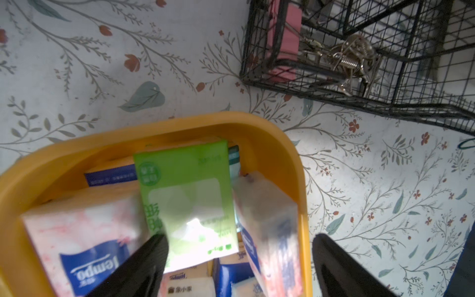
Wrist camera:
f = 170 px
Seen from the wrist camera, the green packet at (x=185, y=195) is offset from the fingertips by 2.8 cm to the left.
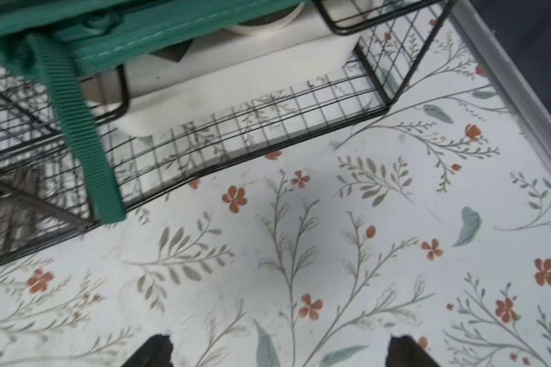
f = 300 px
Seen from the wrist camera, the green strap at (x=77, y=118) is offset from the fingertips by 7.9 cm to the left.
